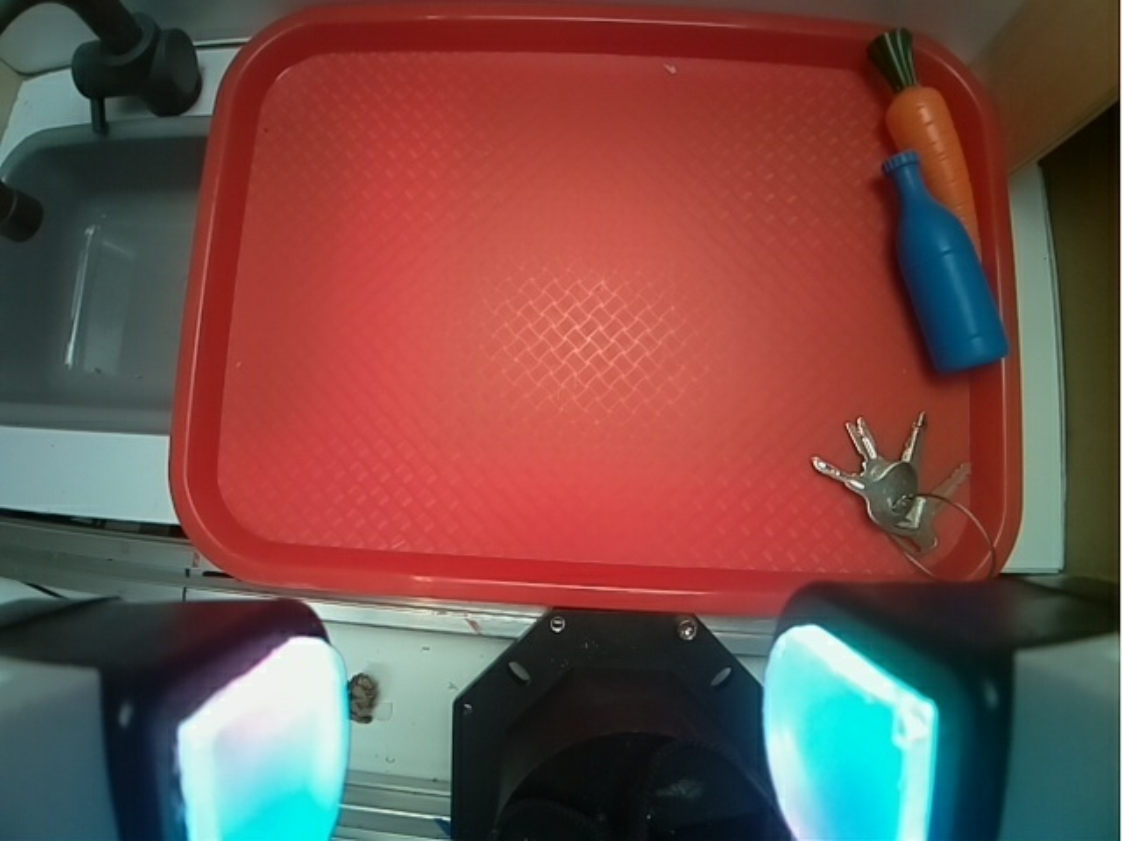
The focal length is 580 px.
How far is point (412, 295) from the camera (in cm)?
29.8
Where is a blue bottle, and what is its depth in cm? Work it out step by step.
Position in the image: (940, 267)
Edge pixels: (901, 272), (973, 248)
Size in the image = sqrt((973 - 901)^2 + (272 - 248)^2) = 76 px
True size: about 3.2 cm
Depth = focal length * true size / size in the image = 580 * 3.2 / 76 = 24.4 cm
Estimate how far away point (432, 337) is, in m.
0.296
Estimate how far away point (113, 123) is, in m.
0.324
